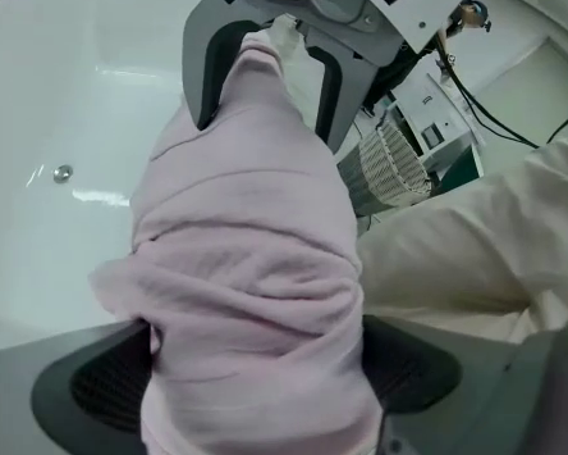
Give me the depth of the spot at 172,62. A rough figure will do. Approx. 59 centimetres
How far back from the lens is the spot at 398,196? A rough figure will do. Approx. 66 centimetres
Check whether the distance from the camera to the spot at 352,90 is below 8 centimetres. No
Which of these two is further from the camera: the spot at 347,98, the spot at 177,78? The spot at 177,78
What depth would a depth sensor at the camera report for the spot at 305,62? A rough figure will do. Approx. 170 centimetres
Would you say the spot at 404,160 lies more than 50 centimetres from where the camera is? Yes
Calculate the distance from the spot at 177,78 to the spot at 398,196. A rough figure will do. Approx. 102 centimetres
